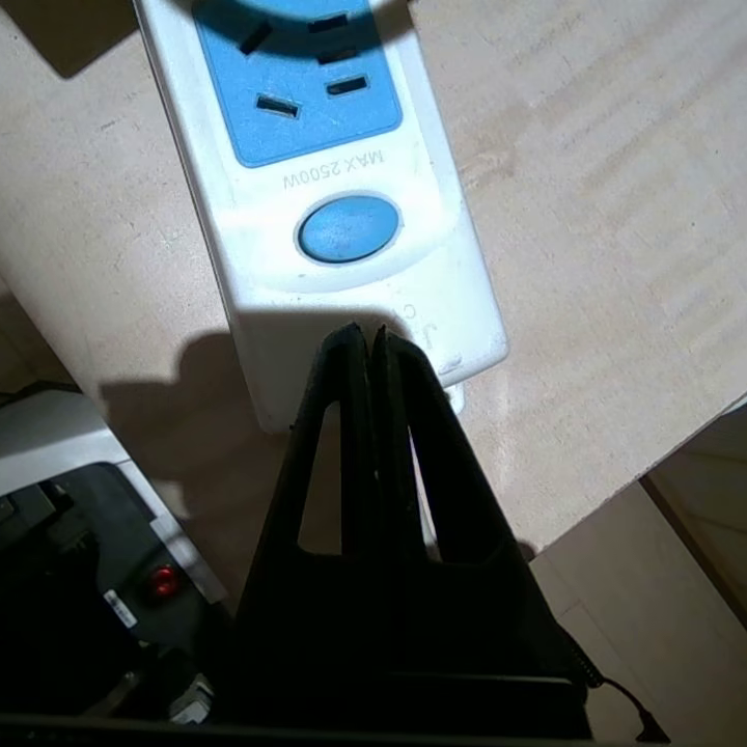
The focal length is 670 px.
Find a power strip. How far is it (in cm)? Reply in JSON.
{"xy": [303, 115], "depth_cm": 13.2}
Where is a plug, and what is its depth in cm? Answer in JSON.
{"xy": [294, 55], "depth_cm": 13.3}
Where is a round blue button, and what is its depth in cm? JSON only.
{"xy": [350, 226], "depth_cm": 13.2}
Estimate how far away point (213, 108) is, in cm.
13.4
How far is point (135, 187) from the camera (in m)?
0.161
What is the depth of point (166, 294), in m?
0.162
